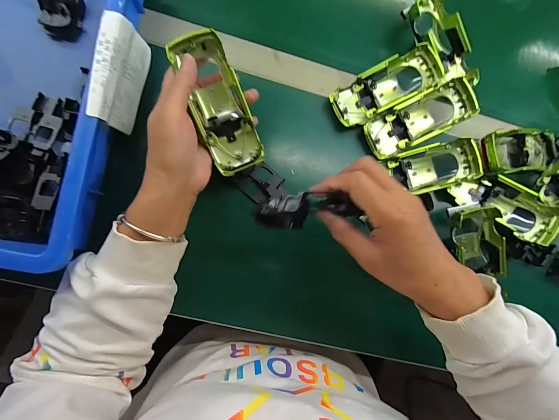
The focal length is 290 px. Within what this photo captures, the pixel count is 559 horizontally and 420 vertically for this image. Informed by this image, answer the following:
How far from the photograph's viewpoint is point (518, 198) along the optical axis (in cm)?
38.2

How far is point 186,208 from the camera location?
0.285 m

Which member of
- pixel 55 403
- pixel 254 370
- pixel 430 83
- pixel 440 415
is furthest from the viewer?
pixel 440 415

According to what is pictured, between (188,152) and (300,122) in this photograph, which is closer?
(188,152)

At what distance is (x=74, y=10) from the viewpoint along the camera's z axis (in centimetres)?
32.8

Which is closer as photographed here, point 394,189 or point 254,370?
point 394,189

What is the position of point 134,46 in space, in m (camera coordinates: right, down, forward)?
(-0.148, -0.167, 0.301)

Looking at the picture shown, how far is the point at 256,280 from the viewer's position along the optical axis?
0.387 m

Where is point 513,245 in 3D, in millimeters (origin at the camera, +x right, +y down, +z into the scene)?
(312, 47, 393)

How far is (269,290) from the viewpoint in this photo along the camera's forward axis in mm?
390

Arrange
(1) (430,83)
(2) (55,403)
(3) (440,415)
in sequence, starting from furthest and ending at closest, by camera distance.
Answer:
(3) (440,415) > (1) (430,83) > (2) (55,403)

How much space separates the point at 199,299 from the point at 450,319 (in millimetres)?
261

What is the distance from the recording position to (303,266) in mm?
399

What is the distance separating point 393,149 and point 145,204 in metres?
0.301

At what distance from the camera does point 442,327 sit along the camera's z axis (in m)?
0.248

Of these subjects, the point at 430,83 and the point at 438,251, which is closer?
the point at 438,251

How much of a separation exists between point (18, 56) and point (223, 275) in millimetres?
335

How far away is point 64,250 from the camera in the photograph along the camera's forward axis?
25.1 centimetres

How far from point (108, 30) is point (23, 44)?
141mm

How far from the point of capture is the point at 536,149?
0.408 meters

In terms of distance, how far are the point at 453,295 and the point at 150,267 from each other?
0.260 m

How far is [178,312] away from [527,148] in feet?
1.664

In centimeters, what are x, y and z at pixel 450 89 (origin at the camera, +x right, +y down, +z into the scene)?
(21.6, -15.2, 37.1)
